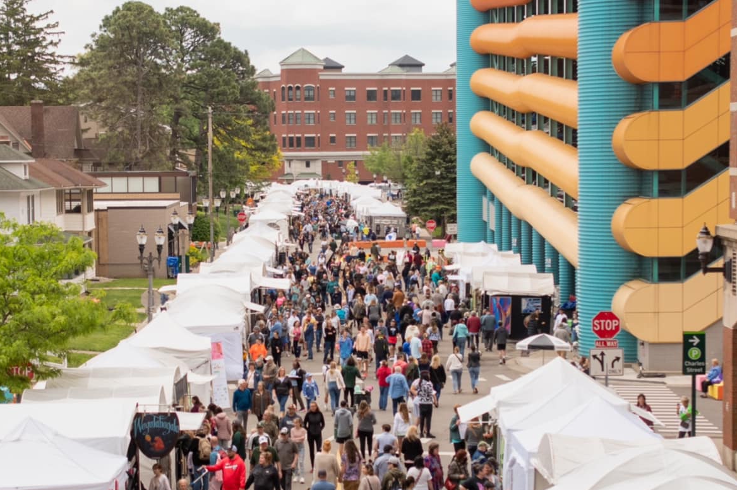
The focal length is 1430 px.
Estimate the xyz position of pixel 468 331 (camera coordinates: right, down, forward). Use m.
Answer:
(2.93, 2.54, 42.10)

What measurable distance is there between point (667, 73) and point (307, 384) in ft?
52.2

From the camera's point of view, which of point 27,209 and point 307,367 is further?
point 27,209

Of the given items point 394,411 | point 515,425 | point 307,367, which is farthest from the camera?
point 307,367

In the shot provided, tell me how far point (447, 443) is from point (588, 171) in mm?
15286

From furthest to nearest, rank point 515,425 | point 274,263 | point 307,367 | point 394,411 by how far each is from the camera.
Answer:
point 274,263 → point 307,367 → point 394,411 → point 515,425

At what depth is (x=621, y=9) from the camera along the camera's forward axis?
1700 inches

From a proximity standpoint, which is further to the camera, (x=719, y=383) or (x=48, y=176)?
(x=48, y=176)

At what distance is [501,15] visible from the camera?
3145 inches

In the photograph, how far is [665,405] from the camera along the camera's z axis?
35.3m

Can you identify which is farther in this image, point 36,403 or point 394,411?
point 394,411

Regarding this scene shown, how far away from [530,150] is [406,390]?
2941 centimetres

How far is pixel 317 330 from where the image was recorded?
4485cm

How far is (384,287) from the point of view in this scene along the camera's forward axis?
173ft

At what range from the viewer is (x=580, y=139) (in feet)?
145

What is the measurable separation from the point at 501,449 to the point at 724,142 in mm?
19472

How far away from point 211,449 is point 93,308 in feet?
19.1

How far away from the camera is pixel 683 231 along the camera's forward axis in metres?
40.6

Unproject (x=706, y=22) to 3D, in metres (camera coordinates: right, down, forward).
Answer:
(9.24, -6.09, 39.56)

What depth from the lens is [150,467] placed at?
73.1 feet

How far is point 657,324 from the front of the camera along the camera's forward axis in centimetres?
4067

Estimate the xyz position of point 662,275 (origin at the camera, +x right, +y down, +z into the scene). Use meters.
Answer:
(8.59, 0.91, 42.04)

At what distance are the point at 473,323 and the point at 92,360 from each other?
15.2 m
